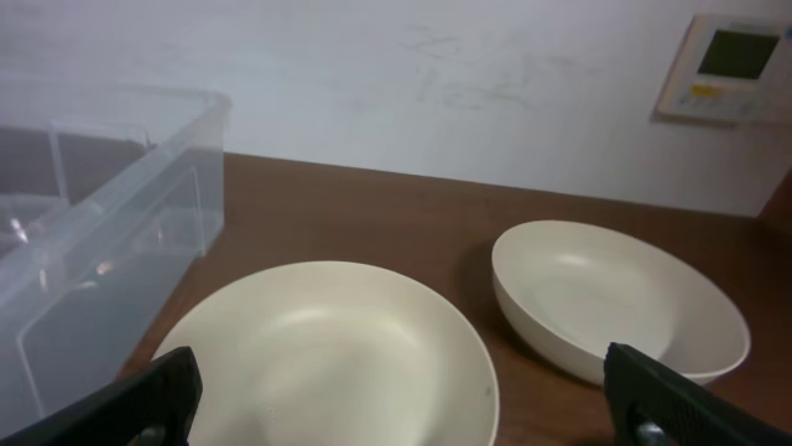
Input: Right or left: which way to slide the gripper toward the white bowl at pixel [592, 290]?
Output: right
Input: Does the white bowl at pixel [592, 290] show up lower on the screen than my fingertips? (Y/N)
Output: N
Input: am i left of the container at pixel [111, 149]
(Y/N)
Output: N
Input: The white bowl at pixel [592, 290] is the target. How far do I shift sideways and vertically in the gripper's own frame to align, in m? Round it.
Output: 0.20 m right, 0.16 m down
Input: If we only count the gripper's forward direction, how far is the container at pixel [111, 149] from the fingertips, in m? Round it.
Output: 0.33 m
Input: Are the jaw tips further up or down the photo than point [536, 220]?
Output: down
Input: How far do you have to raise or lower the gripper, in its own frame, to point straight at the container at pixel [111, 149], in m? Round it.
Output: 0.03 m down
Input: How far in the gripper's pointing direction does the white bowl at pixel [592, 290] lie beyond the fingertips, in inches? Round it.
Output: 11 in
